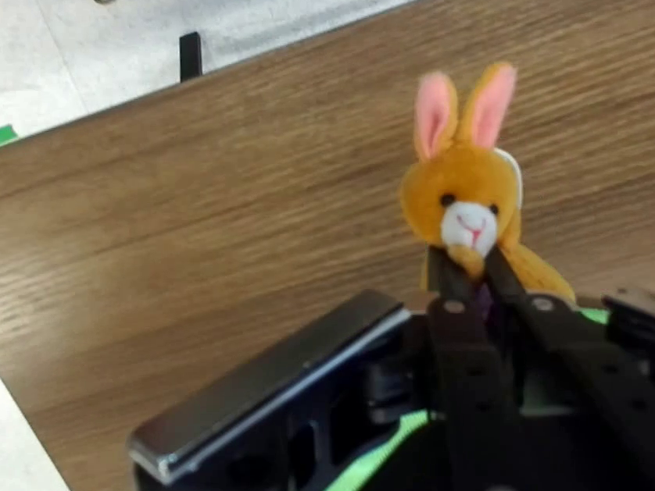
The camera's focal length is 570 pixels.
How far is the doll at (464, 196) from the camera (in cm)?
17.1
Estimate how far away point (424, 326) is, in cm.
12.8
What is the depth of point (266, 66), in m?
0.257
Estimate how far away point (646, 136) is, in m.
0.279
